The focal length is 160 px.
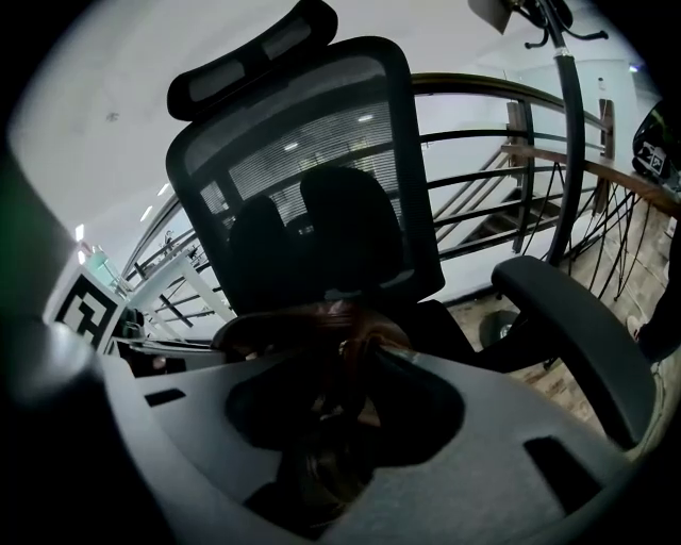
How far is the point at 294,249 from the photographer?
27.4cm

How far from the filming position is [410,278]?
291 millimetres

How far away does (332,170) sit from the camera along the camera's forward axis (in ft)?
0.741

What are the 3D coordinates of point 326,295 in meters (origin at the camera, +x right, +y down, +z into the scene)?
(-0.031, 0.052, 0.310)

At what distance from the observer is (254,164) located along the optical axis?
0.745ft

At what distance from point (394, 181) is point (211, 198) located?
33.6cm

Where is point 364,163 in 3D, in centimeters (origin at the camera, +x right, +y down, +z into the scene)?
(3.5, -16.1, 21.8)

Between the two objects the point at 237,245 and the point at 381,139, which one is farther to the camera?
the point at 237,245

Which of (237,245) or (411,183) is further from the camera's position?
(237,245)

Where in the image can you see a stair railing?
[500, 181]

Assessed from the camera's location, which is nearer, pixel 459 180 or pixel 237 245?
pixel 237 245

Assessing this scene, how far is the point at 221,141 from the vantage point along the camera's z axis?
20.9cm

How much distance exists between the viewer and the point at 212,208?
0.253m

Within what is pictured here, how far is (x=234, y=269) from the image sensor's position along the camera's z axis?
291 mm

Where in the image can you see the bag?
(309, 326)

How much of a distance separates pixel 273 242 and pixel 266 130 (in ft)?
0.647

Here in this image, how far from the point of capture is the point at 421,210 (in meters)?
0.230

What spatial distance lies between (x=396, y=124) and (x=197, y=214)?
1.320 ft
